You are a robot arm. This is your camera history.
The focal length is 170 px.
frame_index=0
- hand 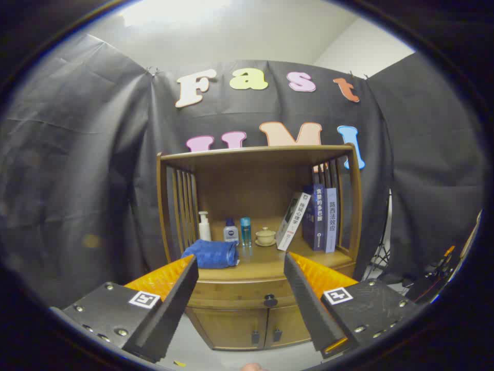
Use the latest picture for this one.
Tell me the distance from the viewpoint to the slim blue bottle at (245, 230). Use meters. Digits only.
0.645
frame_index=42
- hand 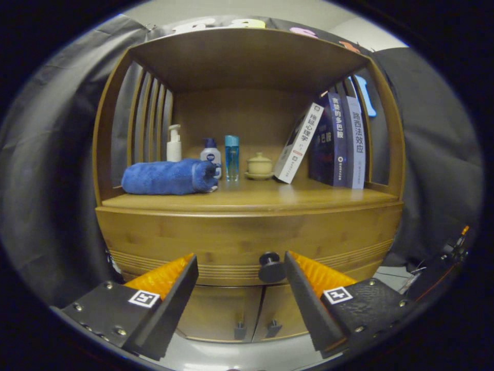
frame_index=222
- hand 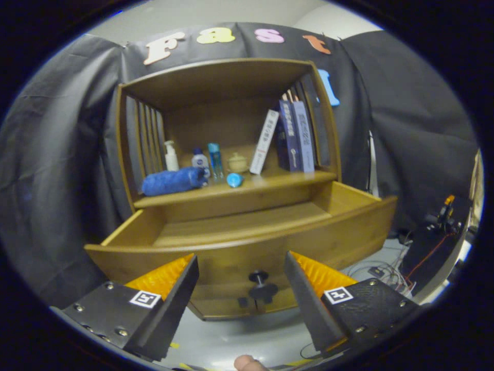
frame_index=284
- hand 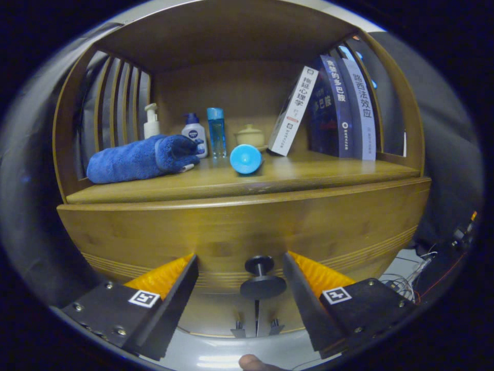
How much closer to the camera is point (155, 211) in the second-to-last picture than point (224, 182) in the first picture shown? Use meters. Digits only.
0.321
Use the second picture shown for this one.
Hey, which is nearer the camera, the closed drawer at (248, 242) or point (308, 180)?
closed drawer at (248, 242)
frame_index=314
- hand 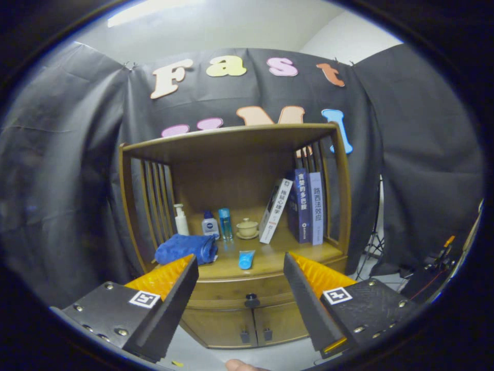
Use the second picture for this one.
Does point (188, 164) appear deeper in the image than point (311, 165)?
No.
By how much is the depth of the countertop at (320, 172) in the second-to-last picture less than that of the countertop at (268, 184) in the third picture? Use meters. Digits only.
0.238
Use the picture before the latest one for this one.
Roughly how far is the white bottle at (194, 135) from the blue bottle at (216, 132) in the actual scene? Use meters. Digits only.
0.058
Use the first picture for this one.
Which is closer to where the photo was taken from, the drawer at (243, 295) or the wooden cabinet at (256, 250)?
drawer
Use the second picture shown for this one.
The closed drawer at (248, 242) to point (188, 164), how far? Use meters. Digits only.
0.169
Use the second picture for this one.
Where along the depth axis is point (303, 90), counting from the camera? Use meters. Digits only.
0.493
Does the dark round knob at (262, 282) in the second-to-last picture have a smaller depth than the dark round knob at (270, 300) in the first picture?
Yes.
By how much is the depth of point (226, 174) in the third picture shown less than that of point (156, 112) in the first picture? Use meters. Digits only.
0.165
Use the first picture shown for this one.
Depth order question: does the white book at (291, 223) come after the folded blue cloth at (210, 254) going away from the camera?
Yes.
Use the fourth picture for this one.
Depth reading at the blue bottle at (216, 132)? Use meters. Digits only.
0.379
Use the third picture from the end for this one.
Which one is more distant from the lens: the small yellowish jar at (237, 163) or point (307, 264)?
small yellowish jar at (237, 163)
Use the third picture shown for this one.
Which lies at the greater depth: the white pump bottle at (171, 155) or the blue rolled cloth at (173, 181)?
white pump bottle
